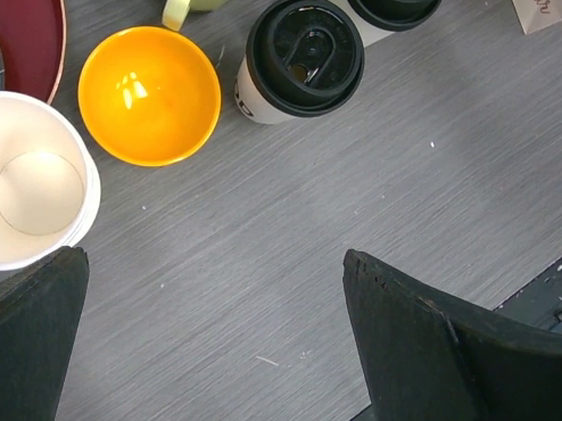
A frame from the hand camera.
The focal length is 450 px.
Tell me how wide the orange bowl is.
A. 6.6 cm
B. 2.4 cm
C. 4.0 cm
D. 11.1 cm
D.
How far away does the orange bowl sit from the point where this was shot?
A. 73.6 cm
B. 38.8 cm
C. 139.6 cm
B.
